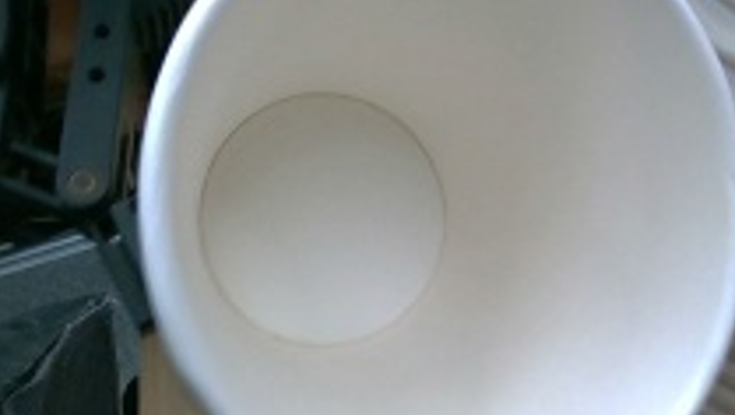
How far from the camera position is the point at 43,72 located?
0.159 m

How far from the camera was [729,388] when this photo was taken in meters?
0.198

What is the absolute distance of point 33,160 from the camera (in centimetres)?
14.6

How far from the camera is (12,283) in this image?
4.495 feet

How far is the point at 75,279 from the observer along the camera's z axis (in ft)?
4.412

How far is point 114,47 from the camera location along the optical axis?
5.94 inches

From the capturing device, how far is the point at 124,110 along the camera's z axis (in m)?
0.150

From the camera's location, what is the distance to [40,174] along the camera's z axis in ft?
0.481

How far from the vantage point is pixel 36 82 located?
0.511ft
